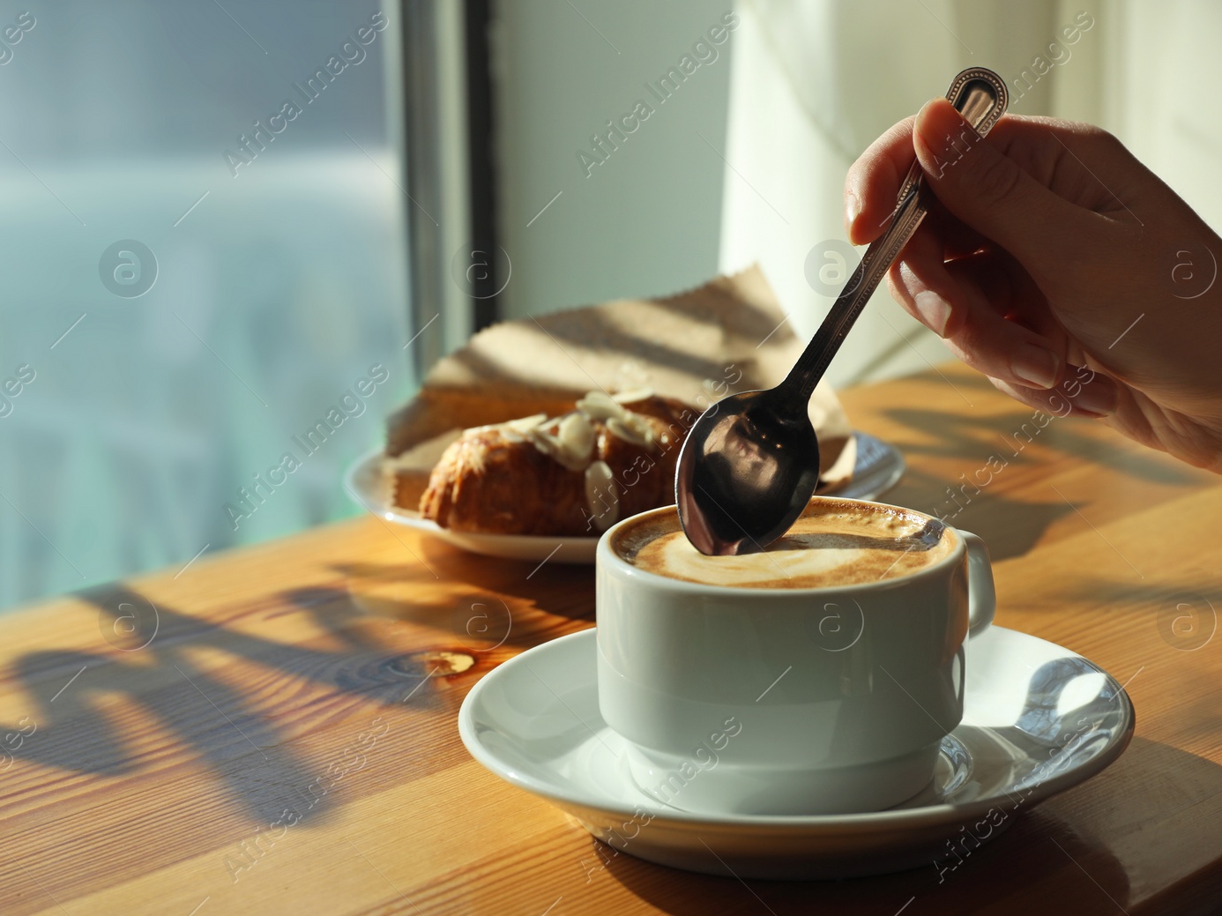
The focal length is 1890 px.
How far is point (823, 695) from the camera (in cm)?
38.3
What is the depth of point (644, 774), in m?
0.41
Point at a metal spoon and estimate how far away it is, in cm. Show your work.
Position in the image: (774, 422)
Endpoints: (702, 549), (989, 71)
Apparent size = sqrt((989 - 702)^2 + (549 - 71)^2) = 558 px
Real size: about 13.6 cm
Depth = focal length * real size / apparent size = 1890 * 13.6 / 558 = 46.1 cm
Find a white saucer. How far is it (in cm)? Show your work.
Position in the image: (972, 784)
Endpoints: (486, 767), (1118, 755)
Apparent size = sqrt((1118 - 486)^2 + (767 - 755)^2) = 632 px
Real size: about 13.7 cm
Depth = focal length * real size / apparent size = 1890 * 13.7 / 632 = 41.0 cm
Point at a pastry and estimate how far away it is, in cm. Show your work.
Position in the image: (558, 469)
Endpoints: (397, 503), (685, 435)
Apparent size = sqrt((685 - 397)^2 + (503 - 435)^2) = 296 px
Real size: about 9.1 cm
Depth = focal length * real size / apparent size = 1890 * 9.1 / 296 = 58.1 cm
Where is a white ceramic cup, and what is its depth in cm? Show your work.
Position in the image: (788, 681)
Endpoints: (599, 695), (963, 669)
Apparent size = sqrt((963 - 599)^2 + (695 - 669)^2) = 365 px
Real size: about 7.5 cm
Depth = focal length * real size / apparent size = 1890 * 7.5 / 365 = 38.8 cm
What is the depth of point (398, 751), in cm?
44.2
